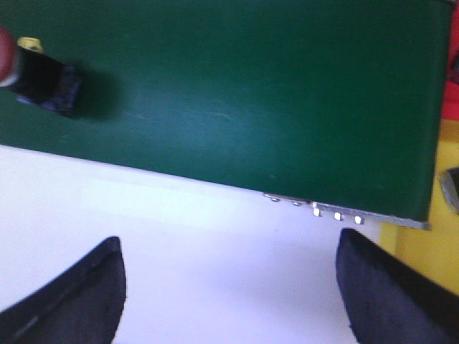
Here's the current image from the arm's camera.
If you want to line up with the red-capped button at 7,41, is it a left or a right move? That's left.
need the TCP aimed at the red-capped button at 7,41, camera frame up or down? That's a move up.
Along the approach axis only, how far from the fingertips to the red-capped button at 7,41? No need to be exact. Looks like 14 centimeters.
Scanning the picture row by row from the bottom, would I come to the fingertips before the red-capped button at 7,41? Yes.
